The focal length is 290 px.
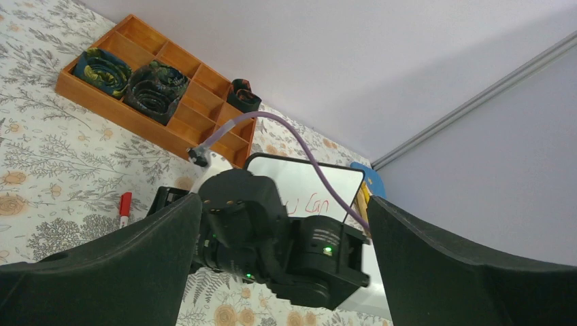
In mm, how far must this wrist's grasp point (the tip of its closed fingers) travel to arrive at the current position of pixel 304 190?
366

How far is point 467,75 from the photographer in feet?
2.911

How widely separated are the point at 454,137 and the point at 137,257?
1.100 meters

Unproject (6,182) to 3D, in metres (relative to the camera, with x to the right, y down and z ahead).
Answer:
(-0.360, 0.021, 0.368)

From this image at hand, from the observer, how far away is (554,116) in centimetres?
79.8

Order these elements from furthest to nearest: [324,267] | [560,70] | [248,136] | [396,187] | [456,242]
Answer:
[396,187] > [560,70] > [248,136] > [324,267] > [456,242]

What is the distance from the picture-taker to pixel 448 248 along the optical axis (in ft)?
0.270

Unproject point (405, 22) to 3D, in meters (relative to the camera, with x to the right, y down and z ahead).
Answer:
(0.290, -0.362, 0.731)

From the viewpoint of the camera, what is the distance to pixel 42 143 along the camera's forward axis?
41.9 cm

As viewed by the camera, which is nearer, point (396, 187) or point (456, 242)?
point (456, 242)

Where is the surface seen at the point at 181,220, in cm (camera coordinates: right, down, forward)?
(-4.5, 2.3, 12.2)

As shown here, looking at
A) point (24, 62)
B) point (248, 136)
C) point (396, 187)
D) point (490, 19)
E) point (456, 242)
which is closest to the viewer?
point (456, 242)

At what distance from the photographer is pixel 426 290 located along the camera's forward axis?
0.088m

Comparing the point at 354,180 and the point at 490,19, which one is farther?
the point at 490,19

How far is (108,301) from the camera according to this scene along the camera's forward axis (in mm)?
73

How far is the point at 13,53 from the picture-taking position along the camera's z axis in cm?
46.1

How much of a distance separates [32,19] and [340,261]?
2.168 feet

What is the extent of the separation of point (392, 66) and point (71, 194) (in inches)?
31.60

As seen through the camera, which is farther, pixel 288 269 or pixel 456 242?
pixel 288 269

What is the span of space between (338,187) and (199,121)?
31.6 cm

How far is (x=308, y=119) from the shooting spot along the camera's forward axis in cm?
95.6

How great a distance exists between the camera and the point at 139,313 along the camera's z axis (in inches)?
3.47

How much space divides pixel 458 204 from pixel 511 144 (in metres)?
0.231

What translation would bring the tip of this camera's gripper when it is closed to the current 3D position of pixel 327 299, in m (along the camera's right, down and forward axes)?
(0.035, 0.100, 0.108)

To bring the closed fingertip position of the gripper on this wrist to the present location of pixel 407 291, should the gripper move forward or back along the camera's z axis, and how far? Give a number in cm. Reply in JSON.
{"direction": "back", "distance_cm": 4.8}

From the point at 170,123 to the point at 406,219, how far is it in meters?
0.569

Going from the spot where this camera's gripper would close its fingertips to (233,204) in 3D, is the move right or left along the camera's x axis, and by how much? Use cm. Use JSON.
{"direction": "left", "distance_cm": 4.4}
